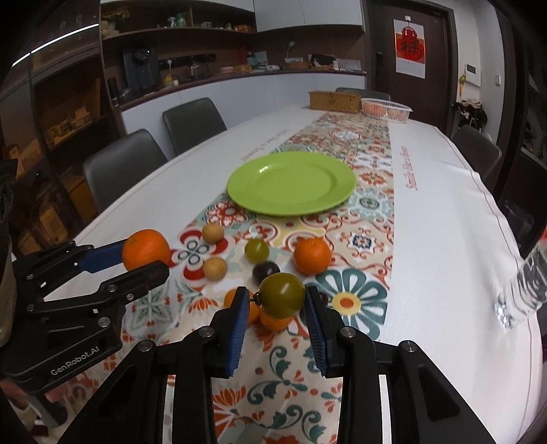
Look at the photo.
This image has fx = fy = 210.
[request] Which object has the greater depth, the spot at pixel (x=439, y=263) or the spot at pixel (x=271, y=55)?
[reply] the spot at pixel (x=271, y=55)
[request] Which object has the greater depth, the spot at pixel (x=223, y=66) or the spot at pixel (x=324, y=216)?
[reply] the spot at pixel (x=223, y=66)
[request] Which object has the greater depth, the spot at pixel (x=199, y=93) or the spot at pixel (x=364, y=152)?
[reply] the spot at pixel (x=199, y=93)
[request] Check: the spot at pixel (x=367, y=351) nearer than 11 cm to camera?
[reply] yes
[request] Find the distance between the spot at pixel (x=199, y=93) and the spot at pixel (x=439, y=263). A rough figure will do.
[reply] 142 cm
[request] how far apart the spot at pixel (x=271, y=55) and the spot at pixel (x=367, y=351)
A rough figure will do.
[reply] 259 cm
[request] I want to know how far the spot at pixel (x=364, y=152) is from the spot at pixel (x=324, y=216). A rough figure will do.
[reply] 29 cm
